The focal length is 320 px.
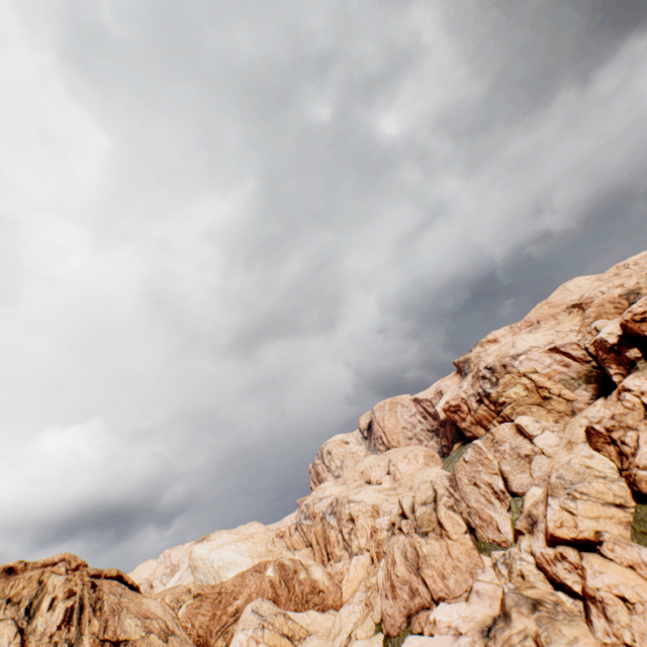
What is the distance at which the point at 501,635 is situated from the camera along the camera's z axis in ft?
66.5

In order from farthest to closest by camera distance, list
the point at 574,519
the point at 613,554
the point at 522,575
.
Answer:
the point at 522,575 > the point at 574,519 > the point at 613,554

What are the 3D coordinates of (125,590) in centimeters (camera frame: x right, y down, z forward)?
(-2423, 3278, 3966)

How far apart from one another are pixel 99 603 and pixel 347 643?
1084 inches

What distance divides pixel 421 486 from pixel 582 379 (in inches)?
774

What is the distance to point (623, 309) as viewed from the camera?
1221 inches

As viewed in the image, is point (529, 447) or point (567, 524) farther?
point (529, 447)

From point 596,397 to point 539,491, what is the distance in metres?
10.9

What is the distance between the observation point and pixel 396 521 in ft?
119

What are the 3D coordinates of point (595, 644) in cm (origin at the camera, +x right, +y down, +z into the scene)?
(1509, 1778, 1792)

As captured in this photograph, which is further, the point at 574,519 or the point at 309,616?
the point at 309,616

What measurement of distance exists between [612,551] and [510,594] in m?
7.04

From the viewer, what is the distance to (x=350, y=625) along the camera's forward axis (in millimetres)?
37844

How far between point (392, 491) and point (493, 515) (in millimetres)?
55140

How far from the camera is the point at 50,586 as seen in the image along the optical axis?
110 feet

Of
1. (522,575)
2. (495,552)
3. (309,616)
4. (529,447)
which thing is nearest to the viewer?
(522,575)

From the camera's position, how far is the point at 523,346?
7919 cm

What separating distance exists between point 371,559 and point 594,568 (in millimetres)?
47968

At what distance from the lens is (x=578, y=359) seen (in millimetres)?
32969

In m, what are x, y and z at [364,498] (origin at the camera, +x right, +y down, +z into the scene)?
(9.48, 40.63, 74.94)

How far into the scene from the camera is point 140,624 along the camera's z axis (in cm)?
3647

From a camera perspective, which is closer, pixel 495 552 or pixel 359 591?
pixel 495 552

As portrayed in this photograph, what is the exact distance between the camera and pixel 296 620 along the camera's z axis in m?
45.2
